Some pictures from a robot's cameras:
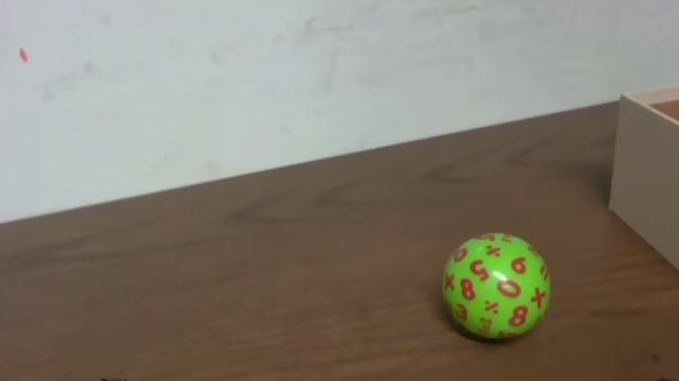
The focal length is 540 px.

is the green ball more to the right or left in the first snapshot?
right
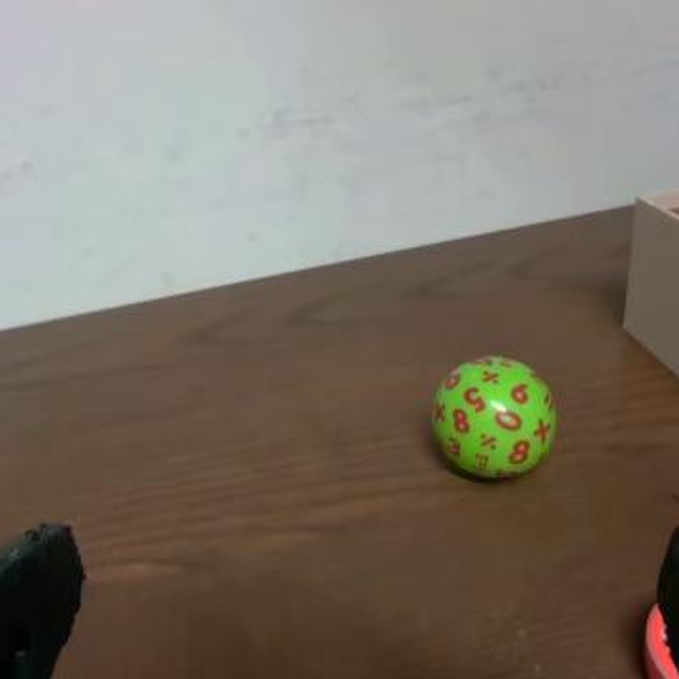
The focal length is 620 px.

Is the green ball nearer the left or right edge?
right
